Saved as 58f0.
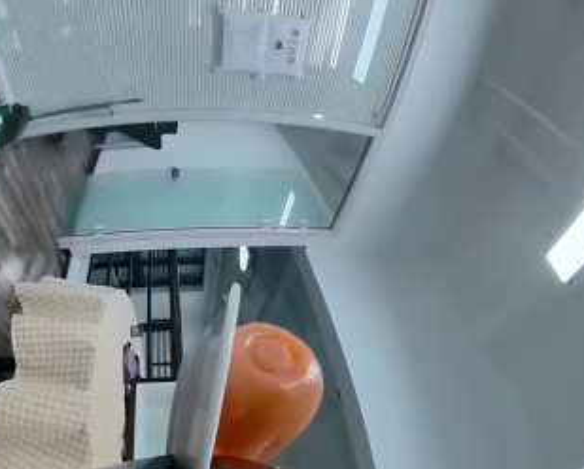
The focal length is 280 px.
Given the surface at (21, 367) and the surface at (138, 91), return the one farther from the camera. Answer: The surface at (138, 91).
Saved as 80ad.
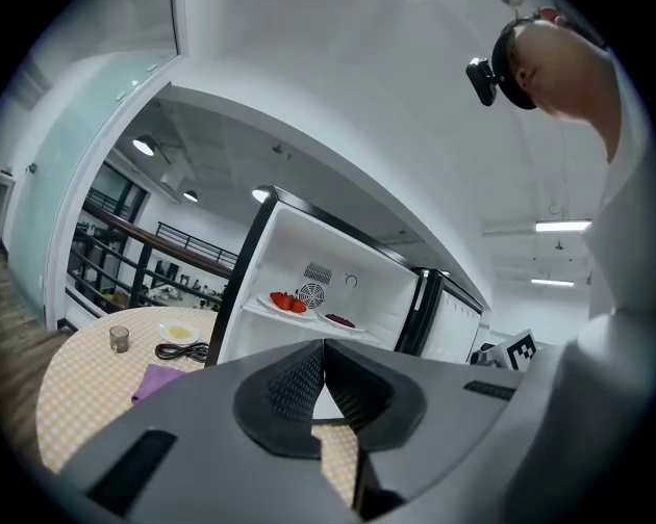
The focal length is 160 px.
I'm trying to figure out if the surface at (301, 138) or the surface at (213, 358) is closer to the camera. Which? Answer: The surface at (213, 358).
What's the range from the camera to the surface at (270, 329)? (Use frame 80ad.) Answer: 0.40 m.
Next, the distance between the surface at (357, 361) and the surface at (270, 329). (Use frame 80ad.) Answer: 0.40 m.
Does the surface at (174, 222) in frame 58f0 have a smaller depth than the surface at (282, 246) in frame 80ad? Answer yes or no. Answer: No.
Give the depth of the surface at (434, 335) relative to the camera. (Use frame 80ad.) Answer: 0.33 m.
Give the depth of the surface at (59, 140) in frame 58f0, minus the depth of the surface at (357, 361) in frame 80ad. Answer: 1.72 m.
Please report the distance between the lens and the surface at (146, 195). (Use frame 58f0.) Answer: 2.24 m.
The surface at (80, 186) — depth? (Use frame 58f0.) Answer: 2.15 m.
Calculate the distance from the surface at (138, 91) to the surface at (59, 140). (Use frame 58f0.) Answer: 1.09 m.
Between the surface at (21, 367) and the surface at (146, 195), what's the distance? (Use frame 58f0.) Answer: 2.04 m.
